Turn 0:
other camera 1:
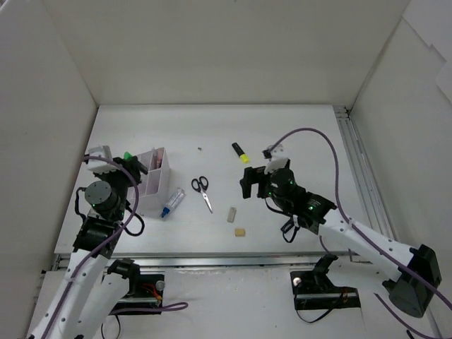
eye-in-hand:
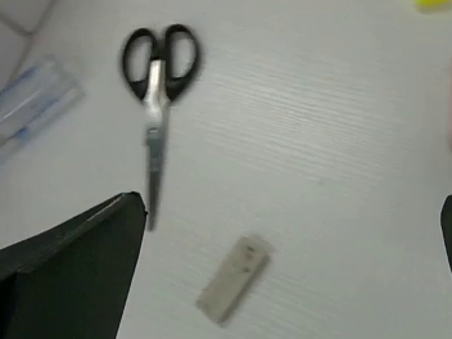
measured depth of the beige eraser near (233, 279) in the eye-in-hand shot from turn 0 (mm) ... 340
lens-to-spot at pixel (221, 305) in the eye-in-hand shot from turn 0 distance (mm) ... 338
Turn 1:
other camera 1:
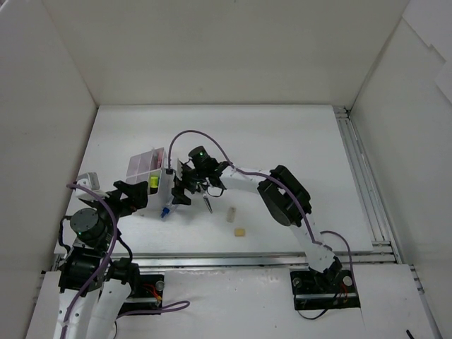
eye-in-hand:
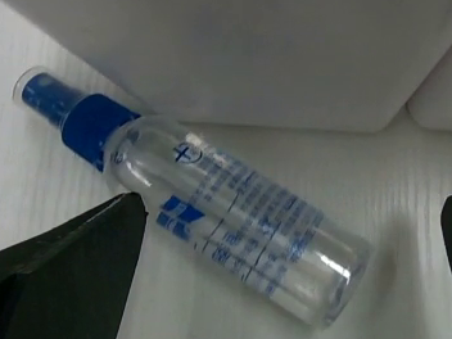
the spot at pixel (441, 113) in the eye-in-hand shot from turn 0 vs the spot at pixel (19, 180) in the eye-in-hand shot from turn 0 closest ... spot at pixel (441, 113) in the eye-in-hand shot from turn 0
